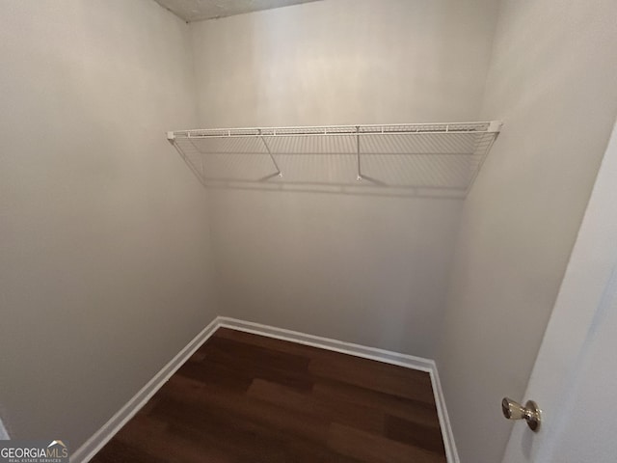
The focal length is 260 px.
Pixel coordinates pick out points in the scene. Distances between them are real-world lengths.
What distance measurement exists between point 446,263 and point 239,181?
149 centimetres

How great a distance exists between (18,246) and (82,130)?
558mm

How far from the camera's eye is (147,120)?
1497 millimetres

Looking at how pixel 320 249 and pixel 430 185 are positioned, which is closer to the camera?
pixel 430 185

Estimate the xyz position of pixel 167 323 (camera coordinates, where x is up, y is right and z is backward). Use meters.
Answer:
(-0.64, -0.97, -1.79)

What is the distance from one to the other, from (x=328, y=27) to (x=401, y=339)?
2.04 m

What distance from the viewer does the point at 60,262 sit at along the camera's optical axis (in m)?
1.15

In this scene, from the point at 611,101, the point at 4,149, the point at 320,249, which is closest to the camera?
the point at 611,101

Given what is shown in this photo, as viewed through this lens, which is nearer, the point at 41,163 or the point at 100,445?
the point at 41,163

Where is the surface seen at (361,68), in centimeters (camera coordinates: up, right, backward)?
(91, 29, -145)

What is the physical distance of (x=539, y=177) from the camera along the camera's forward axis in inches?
30.0

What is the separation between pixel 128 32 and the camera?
1345 mm

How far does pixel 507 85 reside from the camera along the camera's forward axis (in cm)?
105

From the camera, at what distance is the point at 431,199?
60.7 inches

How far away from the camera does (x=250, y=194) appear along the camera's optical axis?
1.88 m

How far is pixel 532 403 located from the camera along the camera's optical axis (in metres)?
0.57

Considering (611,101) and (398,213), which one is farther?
(398,213)

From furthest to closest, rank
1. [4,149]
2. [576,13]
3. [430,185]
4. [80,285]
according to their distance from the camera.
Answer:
[430,185] → [80,285] → [4,149] → [576,13]

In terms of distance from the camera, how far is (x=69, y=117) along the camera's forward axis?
1.14 meters

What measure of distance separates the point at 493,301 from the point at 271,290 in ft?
4.88

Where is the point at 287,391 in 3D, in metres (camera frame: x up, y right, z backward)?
(-1.05, -0.14, -1.71)

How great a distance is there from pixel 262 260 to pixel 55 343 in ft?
3.89

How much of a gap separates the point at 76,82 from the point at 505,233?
188 cm
